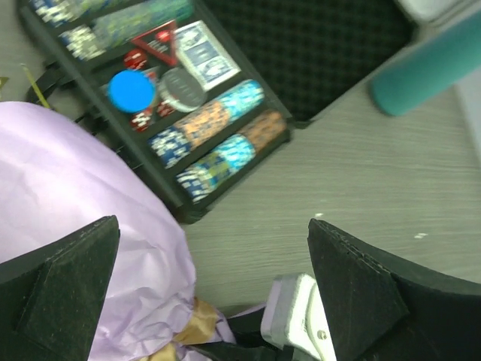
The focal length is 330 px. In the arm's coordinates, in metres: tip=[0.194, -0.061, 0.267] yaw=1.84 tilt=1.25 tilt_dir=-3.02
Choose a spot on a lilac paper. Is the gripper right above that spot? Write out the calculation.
Lilac paper: pixel (10, 178)
Spot straight below the gripper: (153, 252)
Gap right in the image: about -0.099 m
Gap up in the image: about 0.037 m
Image right, in the arm's axes = (cos(yaw), sin(yaw)) = (cos(1.84), sin(1.84)) = (-0.266, 0.964)
Image up, in the arm's axes = (-sin(yaw), cos(yaw)) = (-0.964, -0.266)
Move = gap right * image right + gap up * image up = -0.099 * (-0.266, 0.964) + 0.037 * (-0.964, -0.266) = (-0.009, -0.105) m
New position = tip + move = (0.194, -0.061) + (-0.009, -0.105) = (0.185, -0.166) m
Length of the move = sqrt((-0.009)^2 + (-0.105)^2) = 0.105 m
Lined up (within 0.02 m)? 0.105 >= 0.02, so no
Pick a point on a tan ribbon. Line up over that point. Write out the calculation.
Tan ribbon: pixel (197, 334)
Spot straight below the gripper: (153, 252)
Gap right in the image: about 0.048 m
Gap up in the image: about -0.062 m
Image right, in the arm's axes = (cos(yaw), sin(yaw)) = (cos(1.84), sin(1.84)) = (-0.266, 0.964)
Image up, in the arm's axes = (-sin(yaw), cos(yaw)) = (-0.964, -0.266)
Move = gap right * image right + gap up * image up = 0.048 * (-0.266, 0.964) + (-0.062) * (-0.964, -0.266) = (0.047, 0.063) m
New position = tip + move = (0.194, -0.061) + (0.047, 0.063) = (0.241, 0.002) m
Length of the move = sqrt(0.047^2 + 0.063^2) = 0.079 m
Already lined up (within 0.02 m)? 0.079 >= 0.02, so no
